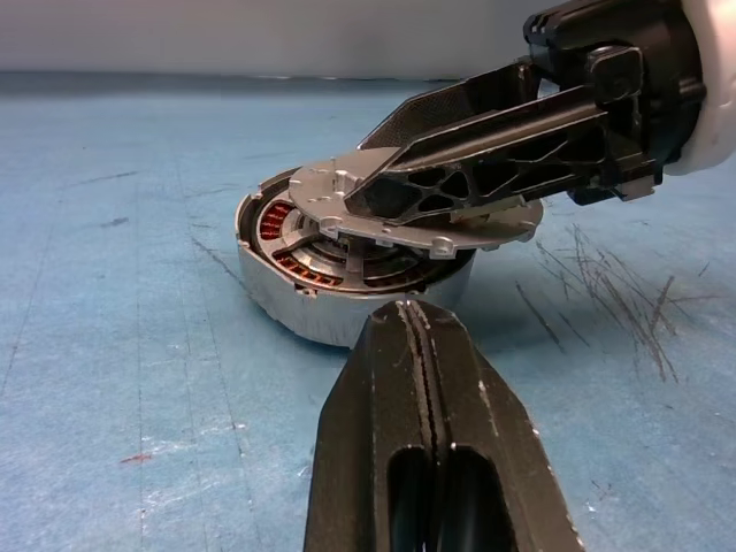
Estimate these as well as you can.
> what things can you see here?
there's a round metal part with copper-coloured windings, a flat silver plate, two dark grippers and a scratched blue work surface.
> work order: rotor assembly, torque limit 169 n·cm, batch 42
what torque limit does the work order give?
the torque limit is 169 n·cm.
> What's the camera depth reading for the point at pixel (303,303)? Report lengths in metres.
0.151 metres
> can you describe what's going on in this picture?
a black robot gripper coming in from the right is holding a flat silver plate over an open round metal part with copper-coloured windings inside. another dark gripper points up from the bottom of the view. it's all on a scuffed, scratched blue surface with a pale grey background behind it.
